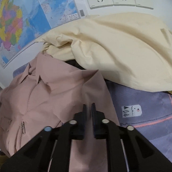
Hey, which is nearer the camera, pixel x=91, y=88 or pixel x=110, y=129? Tell me briefly.
Answer: Pixel x=110, y=129 is closer to the camera.
Does pixel x=142, y=58 or pixel x=29, y=54 sit farther from the camera? Tell me briefly.
Answer: Pixel x=29, y=54 is more distant.
camera to pixel x=145, y=98 distance pls
Roughly is fine. Tell me briefly.
Answer: Its depth is about 159 millimetres.
Which of the two, pixel x=54, y=124 or pixel x=53, y=84, is further from the camera? Tell me briefly.
Answer: Pixel x=53, y=84 sits farther back.
How far is pixel x=110, y=129 from pixel x=53, y=84? Roughly is fine. Tell me briefly.
Answer: Roughly 188 millimetres.
